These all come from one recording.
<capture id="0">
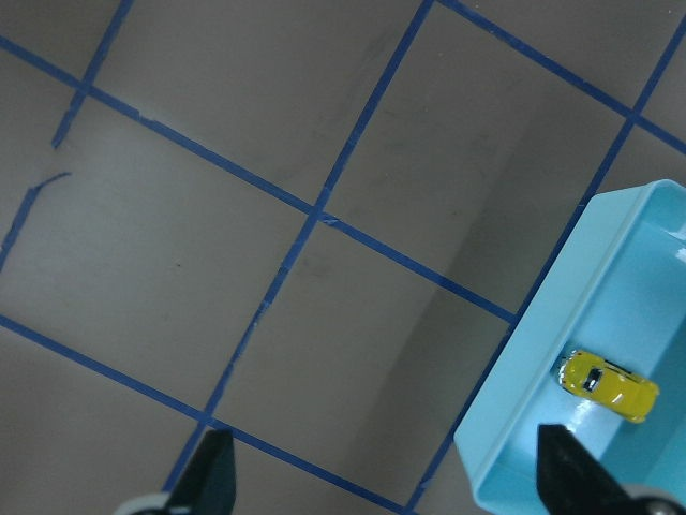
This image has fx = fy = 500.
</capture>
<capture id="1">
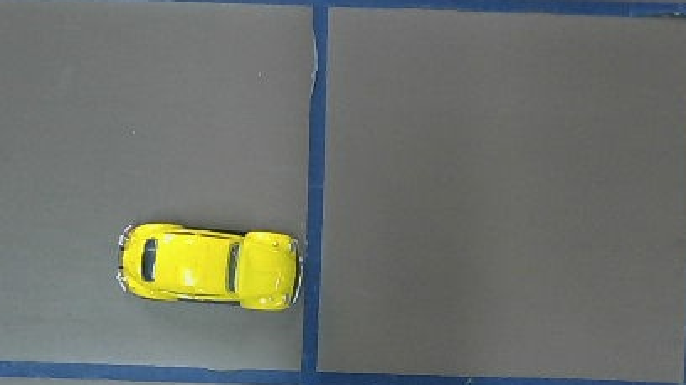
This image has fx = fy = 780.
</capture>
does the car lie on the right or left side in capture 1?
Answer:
left
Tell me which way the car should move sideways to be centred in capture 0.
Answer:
left
